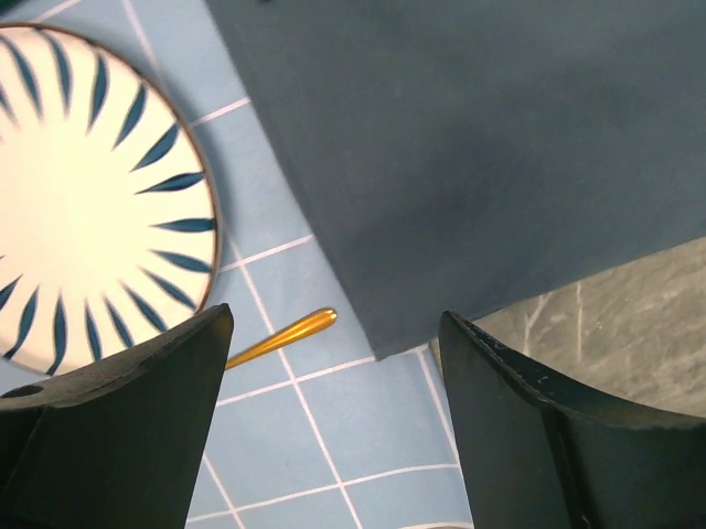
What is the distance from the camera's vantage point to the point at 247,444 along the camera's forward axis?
28.9 cm

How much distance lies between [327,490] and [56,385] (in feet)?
0.827

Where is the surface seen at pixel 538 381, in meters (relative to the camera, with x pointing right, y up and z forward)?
(0.037, -0.023, 0.085)

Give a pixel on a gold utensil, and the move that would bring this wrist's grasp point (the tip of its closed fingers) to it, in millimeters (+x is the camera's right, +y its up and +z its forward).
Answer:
[281, 336], offset (-37, -25, 114)

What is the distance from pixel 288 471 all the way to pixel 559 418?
26.5cm

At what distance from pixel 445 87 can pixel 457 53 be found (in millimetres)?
17

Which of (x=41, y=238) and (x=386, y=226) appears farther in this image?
(x=41, y=238)

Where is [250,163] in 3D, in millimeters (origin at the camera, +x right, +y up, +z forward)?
(-56, 58, 241)

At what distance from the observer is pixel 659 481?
0.156ft

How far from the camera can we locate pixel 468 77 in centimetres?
21.8

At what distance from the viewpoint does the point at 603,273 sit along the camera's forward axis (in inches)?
9.31

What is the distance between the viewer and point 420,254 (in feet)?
0.796

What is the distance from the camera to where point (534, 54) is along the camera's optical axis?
213 millimetres

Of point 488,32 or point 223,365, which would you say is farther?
point 488,32

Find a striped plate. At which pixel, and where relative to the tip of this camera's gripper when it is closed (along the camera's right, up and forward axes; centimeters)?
[89, 211], offset (-14.8, 5.1, 10.3)

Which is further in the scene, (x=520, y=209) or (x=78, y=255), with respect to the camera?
(x=78, y=255)

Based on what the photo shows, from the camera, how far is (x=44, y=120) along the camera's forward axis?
24.1 cm

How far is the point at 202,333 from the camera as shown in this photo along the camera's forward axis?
0.122 meters

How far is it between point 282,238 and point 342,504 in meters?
0.187
